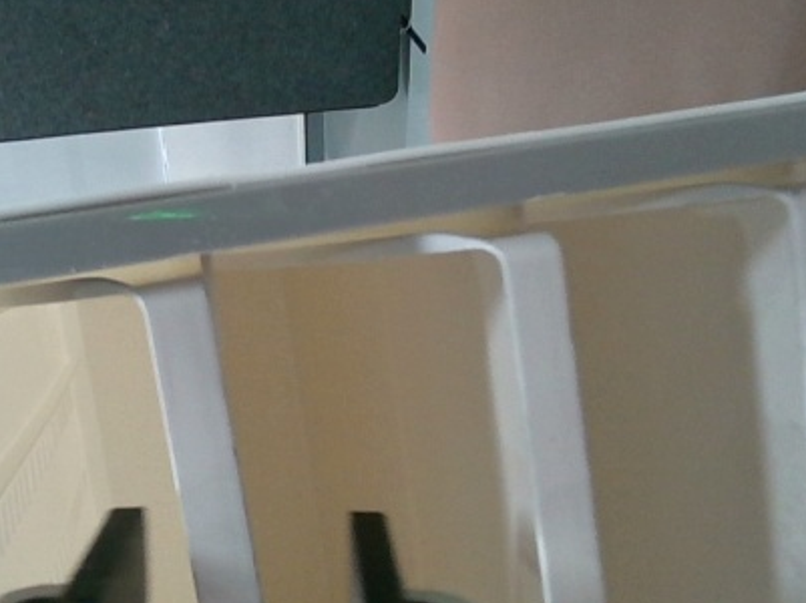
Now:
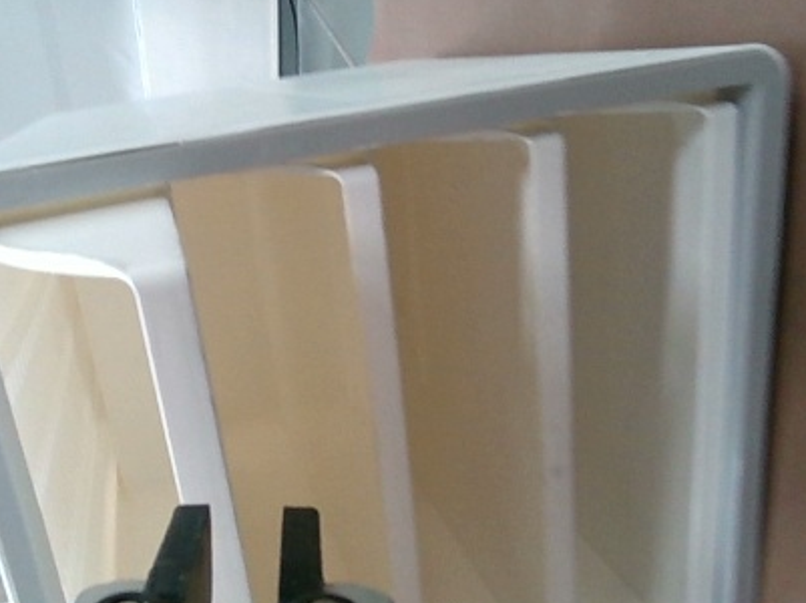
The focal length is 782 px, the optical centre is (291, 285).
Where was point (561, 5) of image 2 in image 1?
[696, 88]
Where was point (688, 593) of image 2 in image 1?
out of view
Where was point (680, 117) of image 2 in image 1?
out of view
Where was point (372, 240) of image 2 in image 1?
[551, 357]
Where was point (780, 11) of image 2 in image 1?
out of view
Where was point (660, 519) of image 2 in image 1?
out of view
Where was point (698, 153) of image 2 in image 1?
out of view
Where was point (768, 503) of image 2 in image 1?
out of view
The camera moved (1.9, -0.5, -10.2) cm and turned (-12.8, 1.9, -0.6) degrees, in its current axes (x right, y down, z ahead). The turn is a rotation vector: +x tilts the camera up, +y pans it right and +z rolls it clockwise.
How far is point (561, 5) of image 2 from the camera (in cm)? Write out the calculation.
Match in image 1: (696, 88)
Lens distortion: small
Without the rotation = (696, 88) rotated by (12.8, -1.9, 0.6) degrees = (700, -102)
Shift in x = 700 - 561 = 139 px
Pixels from centre = 700 - 291 = 409 px
Depth = (focal length * move right - pixels from centre * move ahead) / shift = (782 * 1.9 - 409 * (-10.2)) / 139 = (1485.8 - (-4171.8)) / 139 = 5657.6 / 139 = 40.7 cm
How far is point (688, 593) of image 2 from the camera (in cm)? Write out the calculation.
Match in image 1: out of view, so can't triangulate
Depth ≈ 34.0 cm
